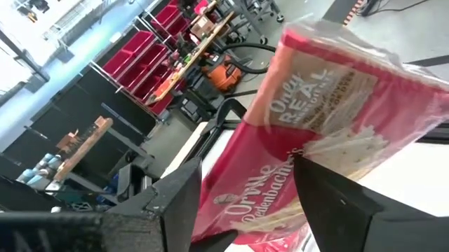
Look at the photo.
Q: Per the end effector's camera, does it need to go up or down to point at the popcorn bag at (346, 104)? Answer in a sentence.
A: For the jaws to point directly at the popcorn bag at (346, 104), the camera frame direction is up.
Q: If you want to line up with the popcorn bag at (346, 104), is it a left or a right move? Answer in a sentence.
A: In this image, the popcorn bag at (346, 104) sits on the gripper's right.
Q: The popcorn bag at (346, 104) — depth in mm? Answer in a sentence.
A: From where the picture was taken, the popcorn bag at (346, 104) is about 91 mm away.
